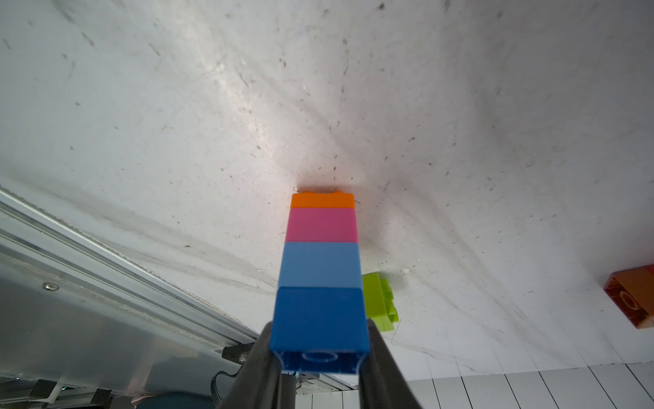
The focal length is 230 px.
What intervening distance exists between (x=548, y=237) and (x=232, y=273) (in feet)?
0.730

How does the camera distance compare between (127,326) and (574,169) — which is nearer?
(574,169)

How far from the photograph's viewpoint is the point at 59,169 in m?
0.110

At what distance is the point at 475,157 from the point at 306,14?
93 mm

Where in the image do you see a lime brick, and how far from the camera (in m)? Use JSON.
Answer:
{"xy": [380, 301], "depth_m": 0.167}

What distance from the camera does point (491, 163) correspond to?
11.0 centimetres

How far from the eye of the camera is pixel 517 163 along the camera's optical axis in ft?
0.361

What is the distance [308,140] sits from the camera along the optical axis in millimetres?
100

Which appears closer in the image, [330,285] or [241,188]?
[330,285]

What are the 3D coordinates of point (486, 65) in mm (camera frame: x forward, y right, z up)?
(81, 60, 46)

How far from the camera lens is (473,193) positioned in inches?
4.82

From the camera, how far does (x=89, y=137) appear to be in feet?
0.323

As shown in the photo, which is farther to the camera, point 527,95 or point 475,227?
point 475,227

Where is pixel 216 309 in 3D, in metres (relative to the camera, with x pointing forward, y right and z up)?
(0.227, -0.101, -0.097)

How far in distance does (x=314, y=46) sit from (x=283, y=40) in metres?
0.010

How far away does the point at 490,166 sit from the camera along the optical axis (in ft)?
0.364

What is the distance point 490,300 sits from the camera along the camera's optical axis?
218 mm

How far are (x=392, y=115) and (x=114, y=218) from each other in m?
0.161
